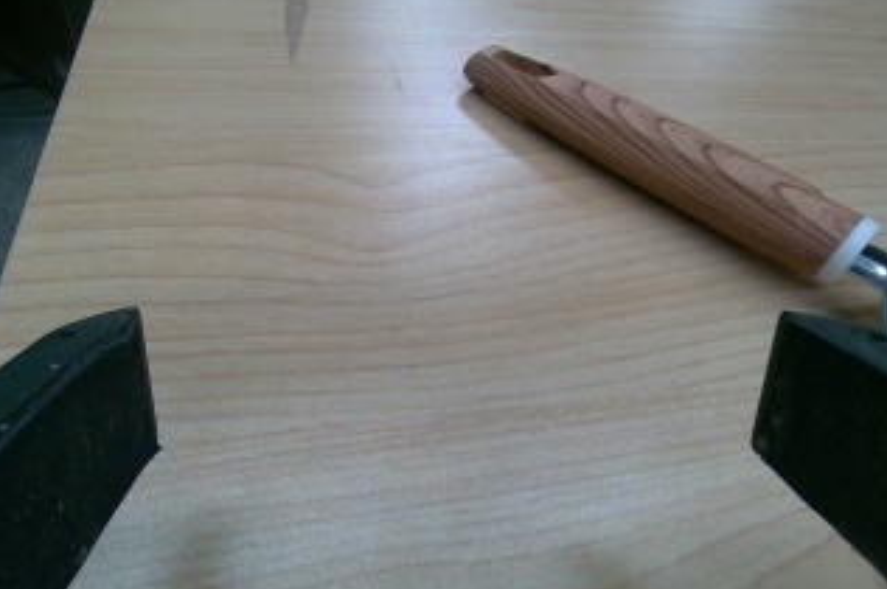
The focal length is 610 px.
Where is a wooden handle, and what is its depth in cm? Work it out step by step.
Pixel: (711, 180)
Opposite edges: (473, 57), (854, 255)
Apparent size = sqrt((854 - 473)**2 + (255 - 57)**2) = 429 px
Actual size ~ 12.0 cm
Depth = focal length * actual size / apparent size = 610 * 12.0 / 429 = 17.1 cm
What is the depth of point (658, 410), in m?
0.133
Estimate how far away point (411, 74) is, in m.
0.207
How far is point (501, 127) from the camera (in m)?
0.192
